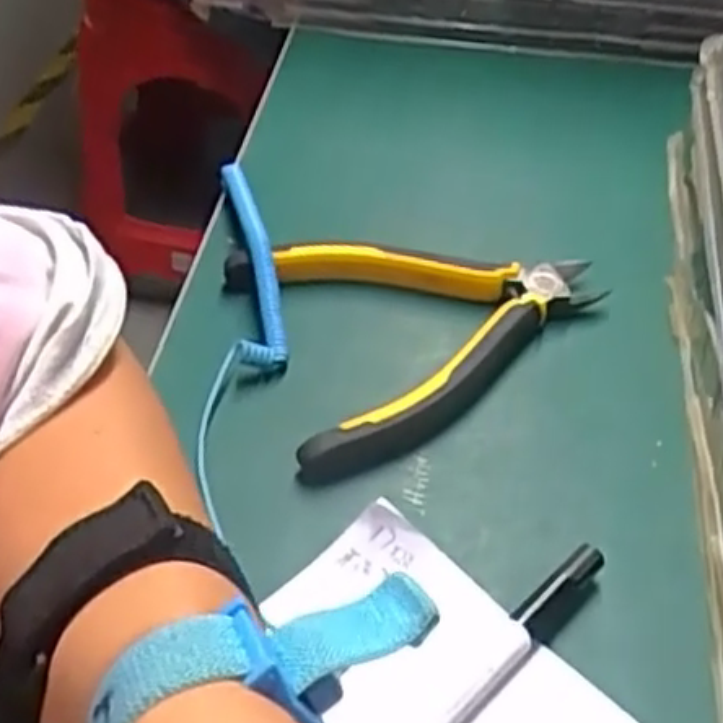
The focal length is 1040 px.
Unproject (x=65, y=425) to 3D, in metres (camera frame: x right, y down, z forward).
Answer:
(-0.083, 0.018, 0.298)

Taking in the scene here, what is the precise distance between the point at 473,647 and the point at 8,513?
5.35 inches

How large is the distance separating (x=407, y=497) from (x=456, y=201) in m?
0.371

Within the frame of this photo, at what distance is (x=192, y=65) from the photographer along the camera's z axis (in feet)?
4.074

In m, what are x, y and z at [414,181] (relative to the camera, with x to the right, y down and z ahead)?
(0.035, -0.120, 0.688)

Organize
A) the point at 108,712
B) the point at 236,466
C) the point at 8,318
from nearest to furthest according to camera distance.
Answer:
the point at 108,712 → the point at 8,318 → the point at 236,466

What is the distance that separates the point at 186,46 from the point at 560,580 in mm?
1045

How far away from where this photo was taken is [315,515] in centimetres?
36.8

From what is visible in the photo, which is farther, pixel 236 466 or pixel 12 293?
pixel 236 466

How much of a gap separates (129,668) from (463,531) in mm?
161

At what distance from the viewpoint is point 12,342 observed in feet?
0.955

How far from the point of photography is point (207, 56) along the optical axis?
3.958 ft

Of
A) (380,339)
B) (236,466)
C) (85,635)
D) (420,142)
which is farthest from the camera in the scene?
(420,142)

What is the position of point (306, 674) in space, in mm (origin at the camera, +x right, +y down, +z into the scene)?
(-11, 66, 222)

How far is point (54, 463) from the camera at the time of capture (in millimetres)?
296

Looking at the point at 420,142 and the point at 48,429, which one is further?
the point at 420,142

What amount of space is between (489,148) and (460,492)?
0.337 m

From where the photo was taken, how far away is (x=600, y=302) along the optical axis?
16.86 inches

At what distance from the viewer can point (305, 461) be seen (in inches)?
14.30

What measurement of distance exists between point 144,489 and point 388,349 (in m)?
0.179

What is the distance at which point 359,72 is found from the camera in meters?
0.616

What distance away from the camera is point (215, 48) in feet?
3.905

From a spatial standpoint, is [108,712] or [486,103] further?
[486,103]
